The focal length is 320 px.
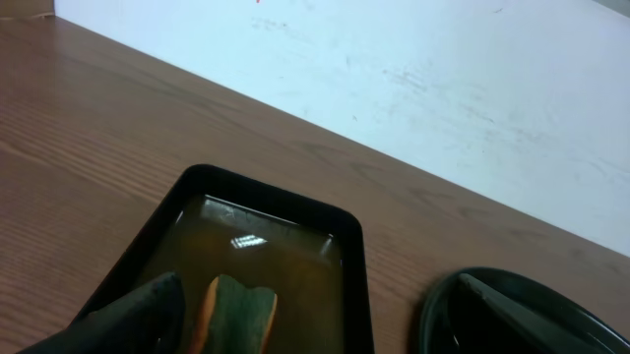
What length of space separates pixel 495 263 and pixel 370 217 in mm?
200

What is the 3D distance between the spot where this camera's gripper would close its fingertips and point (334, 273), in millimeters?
238

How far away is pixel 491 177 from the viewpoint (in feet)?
2.036

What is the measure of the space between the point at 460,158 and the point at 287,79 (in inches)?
14.08

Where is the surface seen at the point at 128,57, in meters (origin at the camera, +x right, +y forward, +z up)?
(-0.329, 0.552, 0.209)

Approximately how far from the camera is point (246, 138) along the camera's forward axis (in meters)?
0.482

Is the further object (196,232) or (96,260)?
(196,232)

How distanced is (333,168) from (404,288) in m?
0.217

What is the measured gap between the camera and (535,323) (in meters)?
0.064

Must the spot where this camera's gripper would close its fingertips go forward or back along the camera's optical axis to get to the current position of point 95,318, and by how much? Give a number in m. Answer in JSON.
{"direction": "back", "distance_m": 0.031}

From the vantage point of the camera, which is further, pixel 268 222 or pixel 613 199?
pixel 613 199

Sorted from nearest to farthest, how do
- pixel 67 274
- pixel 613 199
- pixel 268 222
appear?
pixel 67 274
pixel 268 222
pixel 613 199

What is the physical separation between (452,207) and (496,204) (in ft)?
0.489

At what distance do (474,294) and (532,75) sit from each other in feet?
1.893

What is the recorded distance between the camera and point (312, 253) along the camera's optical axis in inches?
13.21

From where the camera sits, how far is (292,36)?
54.2 centimetres

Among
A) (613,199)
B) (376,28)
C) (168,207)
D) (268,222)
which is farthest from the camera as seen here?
(613,199)

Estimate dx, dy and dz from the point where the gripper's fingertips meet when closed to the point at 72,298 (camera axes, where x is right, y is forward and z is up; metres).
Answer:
(-0.170, 0.125, -0.051)

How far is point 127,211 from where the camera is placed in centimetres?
29.5

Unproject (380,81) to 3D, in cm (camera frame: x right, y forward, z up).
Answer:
(11.0, 55.9, 16.9)

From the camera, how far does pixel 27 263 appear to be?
8.97 inches

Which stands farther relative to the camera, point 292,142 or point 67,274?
point 292,142

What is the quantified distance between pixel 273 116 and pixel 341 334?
15.84 inches

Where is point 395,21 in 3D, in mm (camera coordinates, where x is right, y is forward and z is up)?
(125, 511, 251)

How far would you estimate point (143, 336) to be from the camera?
7.6 cm

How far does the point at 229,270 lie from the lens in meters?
0.282

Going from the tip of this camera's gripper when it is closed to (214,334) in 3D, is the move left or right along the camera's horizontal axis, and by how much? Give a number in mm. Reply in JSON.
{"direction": "left", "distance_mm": 66}
